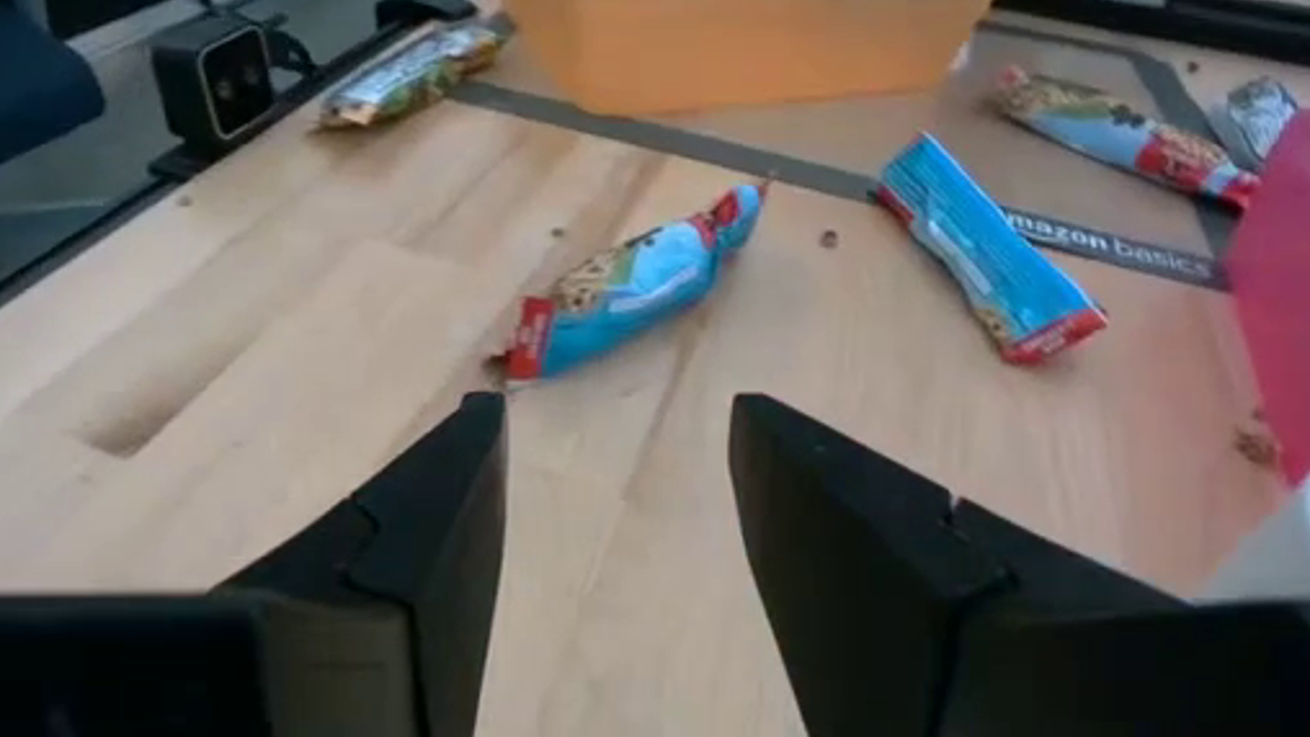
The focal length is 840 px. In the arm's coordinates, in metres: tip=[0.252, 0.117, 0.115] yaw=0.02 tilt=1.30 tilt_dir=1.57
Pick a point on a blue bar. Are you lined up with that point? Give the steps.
Blue bar: pixel (986, 246)
Spot straight below the gripper: below the picture
Error right in the picture ~ 0.171 m
Error up in the picture ~ 0.197 m
Picture right, in the arm's axes = (cos(yaw), sin(yaw)) = (cos(0.02), sin(0.02)) = (1.000, 0.020)
Picture up, in the arm's axes = (-sin(yaw), cos(yaw)) = (-0.020, 1.000)
Move = error right * picture right + error up * picture up = 0.171 * (1.000, 0.020) + 0.197 * (-0.020, 1.000) = (0.167, 0.200) m
Target = tip + move = (0.252, 0.117) + (0.167, 0.200) = (0.419, 0.317) m
Length of the move = sqrt(0.167**2 + 0.200**2) = 0.261 m
Lined up (within 0.02 m)? 0.261 >= 0.02, so no
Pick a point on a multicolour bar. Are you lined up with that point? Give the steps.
Multicolour bar: pixel (633, 279)
Spot straight below the gripper: below the picture
Error right in the picture ~ 0.026 m
Error up in the picture ~ 0.160 m
Picture right, in the arm's axes = (cos(yaw), sin(yaw)) = (cos(0.02), sin(0.02)) = (1.000, 0.020)
Picture up, in the arm's axes = (-sin(yaw), cos(yaw)) = (-0.020, 1.000)
Move = error right * picture right + error up * picture up = 0.026 * (1.000, 0.020) + 0.160 * (-0.020, 1.000) = (0.023, 0.161) m
Target = tip + move = (0.252, 0.117) + (0.023, 0.161) = (0.275, 0.278) m
Length of the move = sqrt(0.023**2 + 0.161**2) = 0.163 m
Lined up (within 0.02 m)? 0.163 >= 0.02, so no
